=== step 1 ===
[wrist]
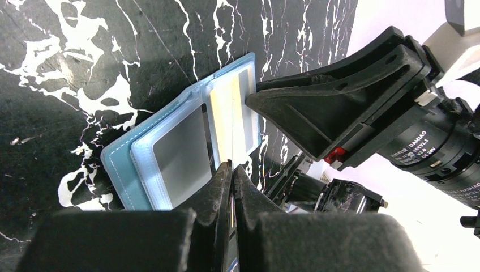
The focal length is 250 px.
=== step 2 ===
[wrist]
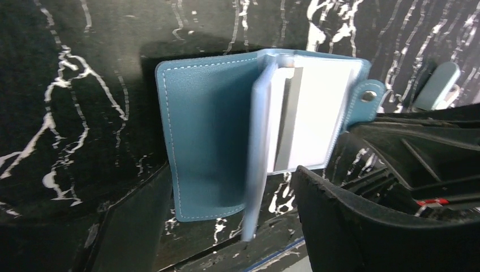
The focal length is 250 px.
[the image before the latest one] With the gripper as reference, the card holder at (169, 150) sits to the left.
